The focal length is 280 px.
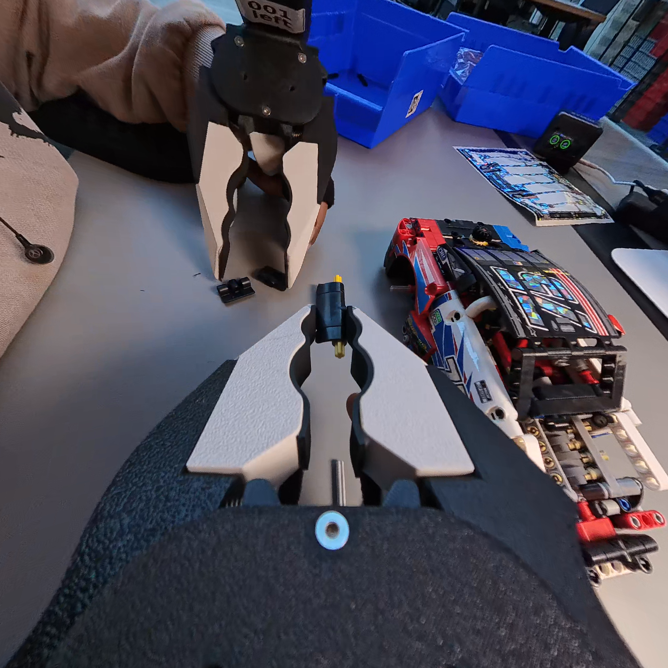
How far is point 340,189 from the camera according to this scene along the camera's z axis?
0.320 m

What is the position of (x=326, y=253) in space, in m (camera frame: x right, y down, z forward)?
(-0.007, -0.075, 0.258)

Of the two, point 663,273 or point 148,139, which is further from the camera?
point 663,273

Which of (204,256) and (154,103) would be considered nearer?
(204,256)

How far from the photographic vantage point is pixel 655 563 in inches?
6.44

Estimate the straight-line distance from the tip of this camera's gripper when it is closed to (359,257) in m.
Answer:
0.128

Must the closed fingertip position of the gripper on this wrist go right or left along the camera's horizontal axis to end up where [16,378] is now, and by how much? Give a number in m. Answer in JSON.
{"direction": "left", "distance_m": 0.178}

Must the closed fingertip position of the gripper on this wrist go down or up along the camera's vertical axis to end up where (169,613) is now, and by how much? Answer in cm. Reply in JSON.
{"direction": "down", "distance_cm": 5.5}

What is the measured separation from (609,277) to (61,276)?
0.522 m

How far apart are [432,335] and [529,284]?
0.212ft

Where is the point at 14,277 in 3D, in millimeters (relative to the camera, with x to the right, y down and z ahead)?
(-196, -35, 172)

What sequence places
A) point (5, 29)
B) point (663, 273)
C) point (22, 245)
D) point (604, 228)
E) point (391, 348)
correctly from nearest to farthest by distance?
point (391, 348) < point (22, 245) < point (5, 29) < point (663, 273) < point (604, 228)

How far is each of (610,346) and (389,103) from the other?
0.348 metres

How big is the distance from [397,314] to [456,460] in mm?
176

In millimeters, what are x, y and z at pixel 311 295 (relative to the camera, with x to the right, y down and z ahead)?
(-18, -32, 228)

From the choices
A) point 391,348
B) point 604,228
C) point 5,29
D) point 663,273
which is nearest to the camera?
point 391,348

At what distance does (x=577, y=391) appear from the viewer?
15.7 centimetres

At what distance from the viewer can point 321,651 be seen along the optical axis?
38 millimetres

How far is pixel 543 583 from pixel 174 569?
58 mm

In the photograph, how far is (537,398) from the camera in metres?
0.154

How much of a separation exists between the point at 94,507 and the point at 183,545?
13.2cm

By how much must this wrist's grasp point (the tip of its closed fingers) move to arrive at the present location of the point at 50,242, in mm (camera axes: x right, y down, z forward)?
(-199, -50, 45)

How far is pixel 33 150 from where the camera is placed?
0.199m

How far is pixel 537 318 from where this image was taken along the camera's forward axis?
15.5cm

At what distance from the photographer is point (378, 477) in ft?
0.240

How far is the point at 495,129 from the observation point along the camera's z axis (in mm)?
525

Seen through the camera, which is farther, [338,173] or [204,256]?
[338,173]
